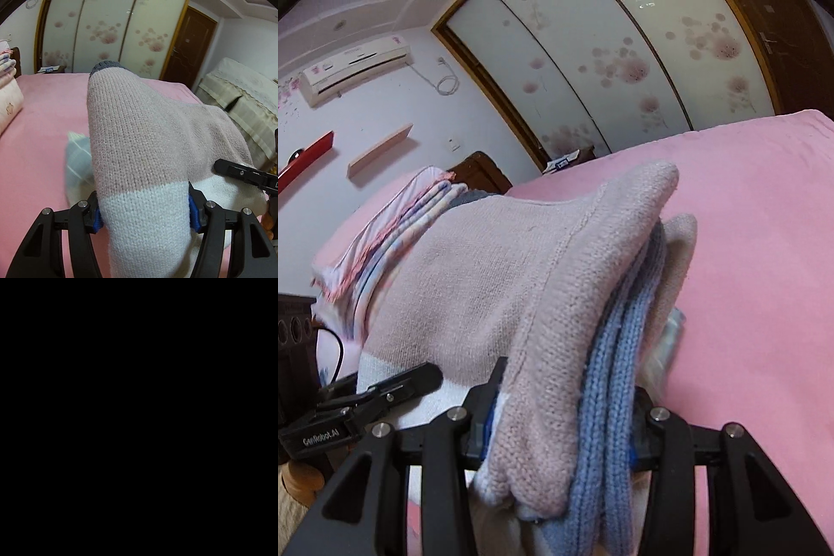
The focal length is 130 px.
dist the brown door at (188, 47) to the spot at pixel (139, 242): 308.8 cm
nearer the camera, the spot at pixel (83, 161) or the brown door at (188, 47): The spot at pixel (83, 161)
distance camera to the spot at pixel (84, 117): 65.7 cm
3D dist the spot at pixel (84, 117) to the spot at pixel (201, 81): 193.8 cm
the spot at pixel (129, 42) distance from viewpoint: 151.2 cm
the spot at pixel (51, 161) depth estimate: 42.3 cm
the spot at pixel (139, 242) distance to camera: 6.2 cm
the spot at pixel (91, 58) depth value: 157.2 cm
